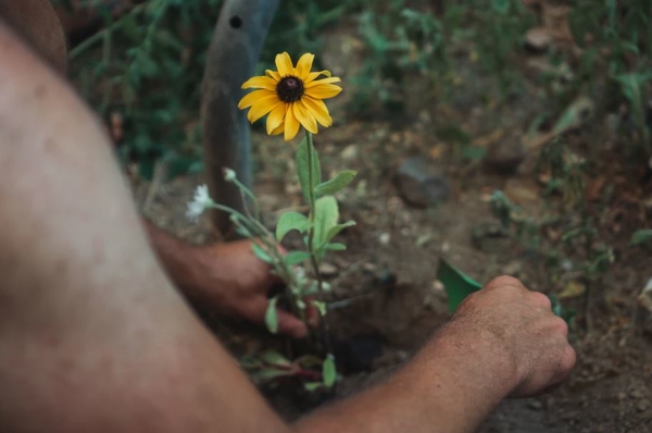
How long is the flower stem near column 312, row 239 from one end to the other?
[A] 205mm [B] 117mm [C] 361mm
A
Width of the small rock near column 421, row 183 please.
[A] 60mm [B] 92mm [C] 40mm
A
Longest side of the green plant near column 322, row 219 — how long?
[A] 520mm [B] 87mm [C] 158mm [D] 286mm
D
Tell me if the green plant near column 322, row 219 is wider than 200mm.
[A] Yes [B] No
B
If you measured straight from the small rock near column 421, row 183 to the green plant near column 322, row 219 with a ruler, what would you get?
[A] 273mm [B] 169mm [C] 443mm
A
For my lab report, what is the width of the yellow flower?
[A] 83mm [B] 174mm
A
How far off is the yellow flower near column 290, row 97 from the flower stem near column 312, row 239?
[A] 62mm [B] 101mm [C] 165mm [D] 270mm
C
